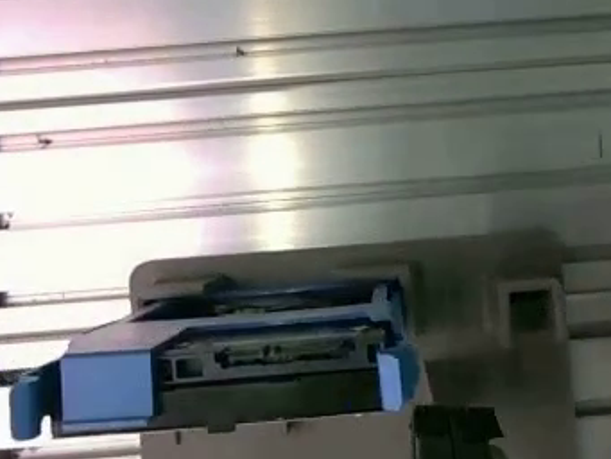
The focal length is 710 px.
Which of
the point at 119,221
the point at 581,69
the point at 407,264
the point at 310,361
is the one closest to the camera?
the point at 310,361

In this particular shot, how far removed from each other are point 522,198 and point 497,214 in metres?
0.016

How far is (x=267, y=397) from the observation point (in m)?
0.218

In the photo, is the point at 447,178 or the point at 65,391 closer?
the point at 65,391

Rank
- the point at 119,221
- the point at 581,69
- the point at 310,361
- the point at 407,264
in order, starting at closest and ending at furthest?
the point at 310,361 → the point at 407,264 → the point at 581,69 → the point at 119,221

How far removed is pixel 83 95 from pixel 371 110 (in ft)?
0.492

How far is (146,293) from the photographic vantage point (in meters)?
0.371

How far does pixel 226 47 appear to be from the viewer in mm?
372

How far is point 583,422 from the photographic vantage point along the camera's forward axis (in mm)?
357

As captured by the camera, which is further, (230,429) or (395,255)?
(395,255)

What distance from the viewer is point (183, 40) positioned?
1.229 ft

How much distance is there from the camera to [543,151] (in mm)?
355

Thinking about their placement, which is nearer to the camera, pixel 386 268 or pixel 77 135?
pixel 386 268

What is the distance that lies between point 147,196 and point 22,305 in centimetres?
8.5

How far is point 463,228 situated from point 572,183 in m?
0.062

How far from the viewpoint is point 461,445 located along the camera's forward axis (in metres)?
0.137

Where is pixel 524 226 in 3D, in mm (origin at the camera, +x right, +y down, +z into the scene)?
(112, -1, 357)

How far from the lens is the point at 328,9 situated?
365 mm

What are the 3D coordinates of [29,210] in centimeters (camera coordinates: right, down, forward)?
(-14.1, -1.1, 38.9)

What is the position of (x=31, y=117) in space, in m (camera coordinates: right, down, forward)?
(-0.141, -0.059, 0.386)

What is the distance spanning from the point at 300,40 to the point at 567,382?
22.3 centimetres

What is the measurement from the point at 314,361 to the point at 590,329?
0.202 m

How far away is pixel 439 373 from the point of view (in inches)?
14.13
